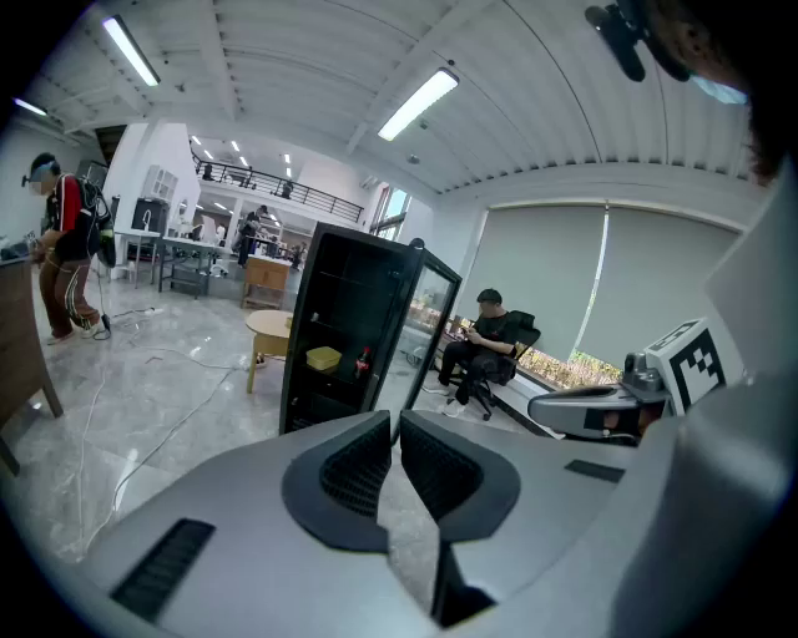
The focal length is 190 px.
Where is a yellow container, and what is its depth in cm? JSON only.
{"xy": [322, 358], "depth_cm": 78.7}
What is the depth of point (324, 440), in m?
0.07
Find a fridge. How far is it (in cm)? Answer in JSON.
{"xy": [394, 310], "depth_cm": 59.3}
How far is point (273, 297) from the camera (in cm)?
254.4
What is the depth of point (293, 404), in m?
0.77
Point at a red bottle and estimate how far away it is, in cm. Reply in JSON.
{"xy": [364, 361], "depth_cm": 77.0}
